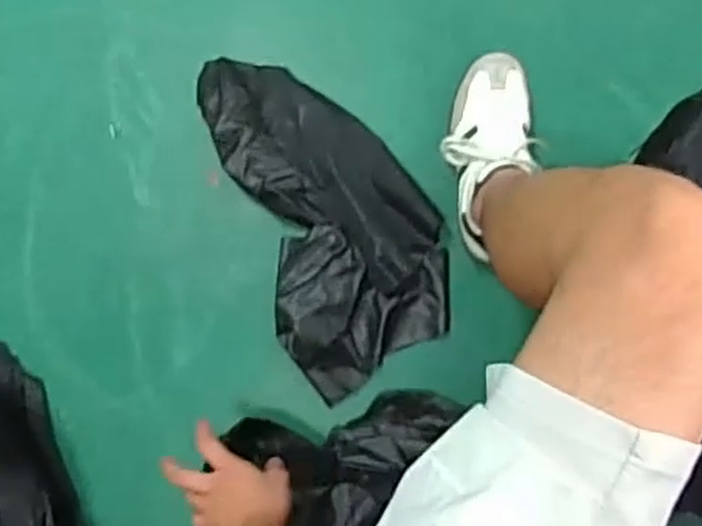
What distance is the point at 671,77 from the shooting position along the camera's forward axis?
1003mm

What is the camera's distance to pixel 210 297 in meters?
0.998

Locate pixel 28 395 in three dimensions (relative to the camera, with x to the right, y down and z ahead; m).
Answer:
(-0.408, 0.168, 0.991)

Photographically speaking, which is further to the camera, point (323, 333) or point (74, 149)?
point (74, 149)

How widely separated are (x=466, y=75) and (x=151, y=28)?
0.430 m

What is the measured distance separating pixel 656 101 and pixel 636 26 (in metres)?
0.100

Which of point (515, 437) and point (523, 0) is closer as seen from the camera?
point (515, 437)

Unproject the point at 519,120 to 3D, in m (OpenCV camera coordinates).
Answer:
(0.207, -0.174, 0.944)

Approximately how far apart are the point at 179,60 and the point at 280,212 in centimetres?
25.3

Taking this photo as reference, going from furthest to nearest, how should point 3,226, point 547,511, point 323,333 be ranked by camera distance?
point 3,226 > point 323,333 > point 547,511

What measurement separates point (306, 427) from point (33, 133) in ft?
1.779

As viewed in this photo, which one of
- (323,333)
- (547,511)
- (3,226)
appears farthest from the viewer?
(3,226)

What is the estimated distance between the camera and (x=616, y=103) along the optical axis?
1.017 m

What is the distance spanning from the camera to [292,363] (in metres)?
0.972

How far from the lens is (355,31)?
1015 millimetres

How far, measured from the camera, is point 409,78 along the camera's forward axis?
99.8 centimetres

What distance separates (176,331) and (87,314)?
0.120 m

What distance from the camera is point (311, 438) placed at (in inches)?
37.59

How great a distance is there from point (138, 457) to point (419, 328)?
389 millimetres

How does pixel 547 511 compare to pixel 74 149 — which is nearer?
pixel 547 511

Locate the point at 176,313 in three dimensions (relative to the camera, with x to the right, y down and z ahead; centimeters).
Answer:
(-22.4, 6.5, 100.1)

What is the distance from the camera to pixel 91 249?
3.358ft

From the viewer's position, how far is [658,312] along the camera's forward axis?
455 millimetres
